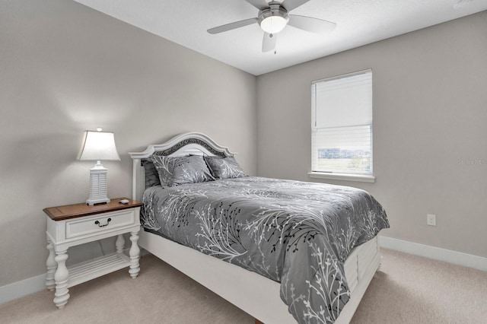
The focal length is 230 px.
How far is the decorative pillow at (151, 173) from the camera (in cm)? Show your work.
Edges: (147, 159), (152, 186)
Physical size ≈ 31.4 cm
Size in pixels = √((152 − 147)² + (186 − 159)²) = 27 px
Depth = focal length × physical size / size in pixels = 230 × 31.4 / 27 = 267.5 cm
